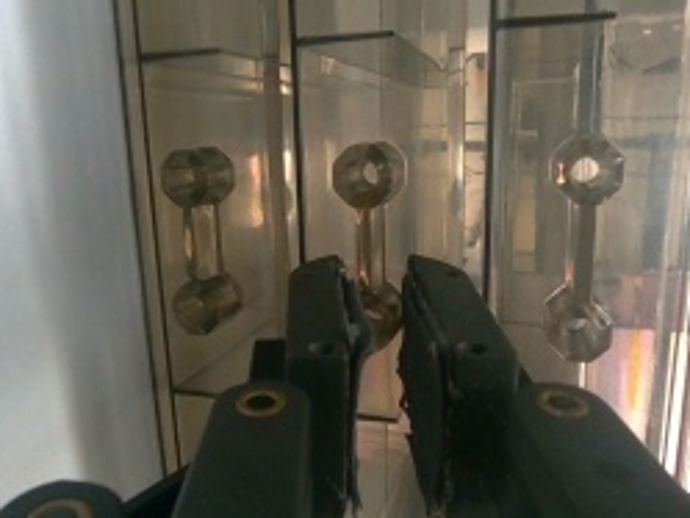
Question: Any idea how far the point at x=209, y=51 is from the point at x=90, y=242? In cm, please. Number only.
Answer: 4.4

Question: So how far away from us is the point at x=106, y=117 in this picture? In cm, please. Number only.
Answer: 11.7

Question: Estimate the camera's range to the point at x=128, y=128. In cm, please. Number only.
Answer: 11.5

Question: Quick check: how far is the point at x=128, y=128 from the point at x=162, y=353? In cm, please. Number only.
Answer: 4.5

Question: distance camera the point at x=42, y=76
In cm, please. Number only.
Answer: 10.2

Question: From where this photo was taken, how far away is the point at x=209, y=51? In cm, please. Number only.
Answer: 9.8

